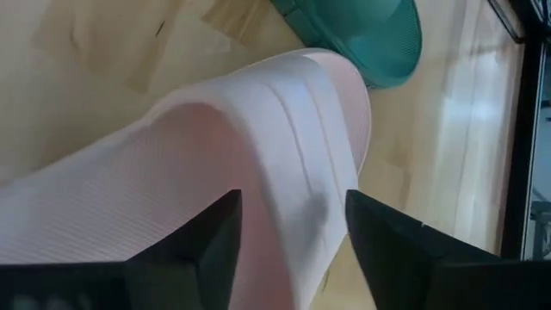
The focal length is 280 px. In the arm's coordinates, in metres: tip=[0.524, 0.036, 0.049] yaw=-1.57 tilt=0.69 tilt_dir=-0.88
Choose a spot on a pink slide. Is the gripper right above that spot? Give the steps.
Pink slide: pixel (259, 130)
Where the gripper would land: (302, 201)
Offset right in the picture ≈ -0.025 m
Offset up in the picture ≈ 0.025 m
Picture right, in the arm's axes = (cos(yaw), sin(yaw)) = (cos(-1.57), sin(-1.57)) = (0.001, -1.000)
Picture up, in the arm's axes = (-sin(yaw), cos(yaw)) = (1.000, 0.001)
Move = offset right × picture right + offset up × picture up = -0.025 × (0.001, -1.000) + 0.025 × (1.000, 0.001) = (0.025, 0.025) m
Goal = tip + move = (0.524, 0.036) + (0.025, 0.025) = (0.549, 0.061) m
Length of the move = √(0.025² + 0.025²) = 0.035 m
Lined up (within 0.02 m)? 0.035 ≥ 0.02, so no
